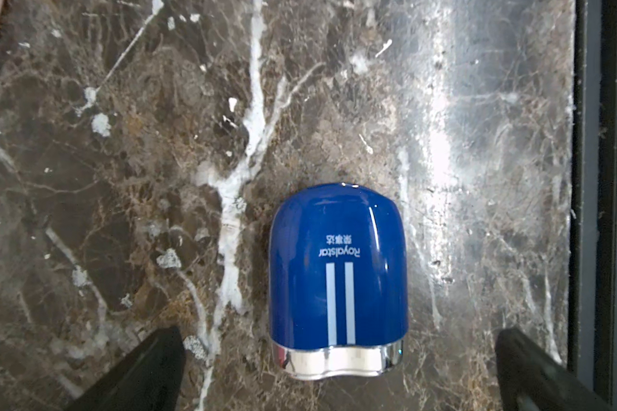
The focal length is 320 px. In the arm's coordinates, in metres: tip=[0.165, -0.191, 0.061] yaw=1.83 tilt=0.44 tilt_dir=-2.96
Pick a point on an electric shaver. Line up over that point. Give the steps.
Electric shaver: pixel (337, 267)
Where the gripper would land: (336, 305)
Gap right in the picture ≈ 0.000 m
Gap up in the picture ≈ 0.012 m
Picture right, in the arm's axes = (cos(yaw), sin(yaw)) = (cos(1.83), sin(1.83)) = (-0.256, 0.967)
Picture up, in the arm's axes = (-sin(yaw), cos(yaw)) = (-0.967, -0.256)
Move = gap right × picture right + gap up × picture up = 0.000 × (-0.256, 0.967) + 0.012 × (-0.967, -0.256) = (-0.012, -0.003) m
Target = tip + move = (0.165, -0.191) + (-0.012, -0.003) = (0.153, -0.194) m
Length of the move = √((-0.012)² + (-0.003)²) = 0.012 m
Lined up before the move (within 0.02 m)? 0.012 < 0.02, so yes
